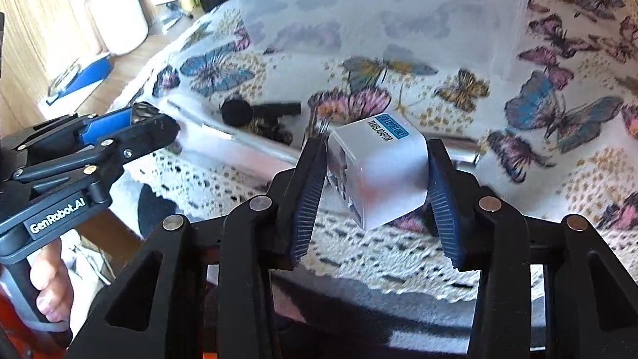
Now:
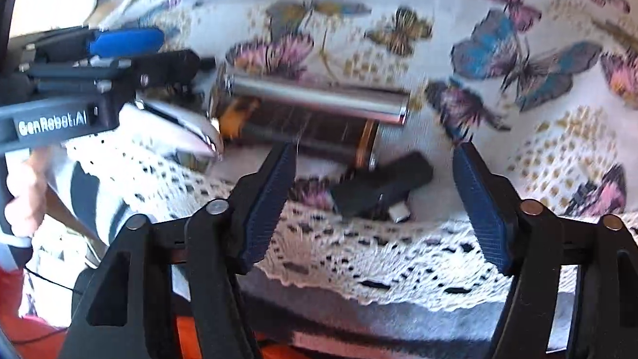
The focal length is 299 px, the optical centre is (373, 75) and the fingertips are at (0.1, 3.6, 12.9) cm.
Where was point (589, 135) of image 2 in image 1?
[613, 169]
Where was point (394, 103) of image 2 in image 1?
[468, 149]
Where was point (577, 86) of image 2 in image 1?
[604, 132]
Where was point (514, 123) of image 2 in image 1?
[557, 161]
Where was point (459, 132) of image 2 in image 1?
[516, 170]
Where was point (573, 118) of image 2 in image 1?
[601, 156]
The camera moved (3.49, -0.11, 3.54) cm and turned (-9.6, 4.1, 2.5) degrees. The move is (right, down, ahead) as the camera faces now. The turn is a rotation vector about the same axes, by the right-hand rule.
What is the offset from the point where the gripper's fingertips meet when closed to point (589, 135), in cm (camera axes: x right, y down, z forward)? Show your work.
In image 1: (613, 169)
Lens distortion: too large to triangulate
Depth by eye ≈ 11.0 cm
Right of the camera ≈ 10.0 cm
Down from the camera ≈ 2.8 cm
From the fingertips = (right, down, depth) - fingertips = (10.0, 2.8, 11.0) - (0.1, 3.6, 12.9) = (9.9, -0.8, -1.9) cm
Would the fingertips close on that exact spot? no
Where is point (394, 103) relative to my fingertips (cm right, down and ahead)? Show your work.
In image 1: (468, 149)
Lens distortion: too large to triangulate
Depth by eye ≈ 13.7 cm
Right of the camera = (x - centre x) * depth / focal length = (394 - 373) * 13.7 / 299 = 1.0 cm
Down from the camera = (y - centre y) * depth / focal length = (103 - 75) * 13.7 / 299 = 1.3 cm
From the fingertips = (right, down, depth) - fingertips = (1.0, 1.3, 13.7) - (0.1, 3.6, 12.9) = (0.9, -2.3, 0.8) cm
Would the fingertips close on that exact spot? no
